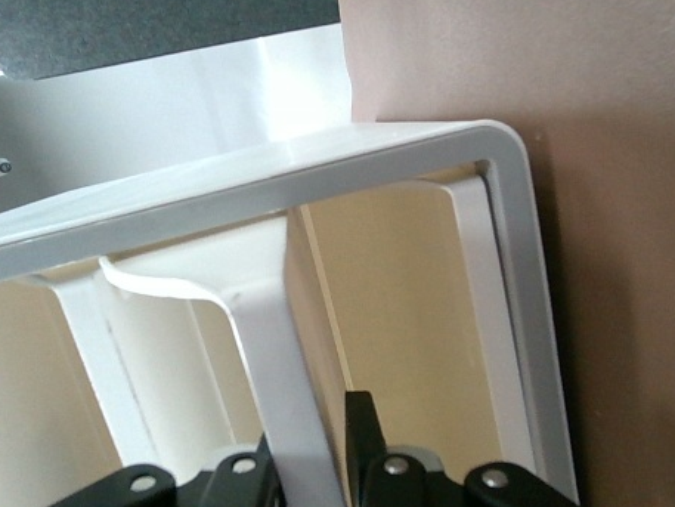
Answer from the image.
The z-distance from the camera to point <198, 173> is 22.9 cm.
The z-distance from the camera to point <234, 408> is 22.7 cm.
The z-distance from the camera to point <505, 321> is 20.4 cm.
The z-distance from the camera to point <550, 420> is 21.0 cm.
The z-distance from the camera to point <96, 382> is 19.7 cm.
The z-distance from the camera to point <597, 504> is 21.4 cm.
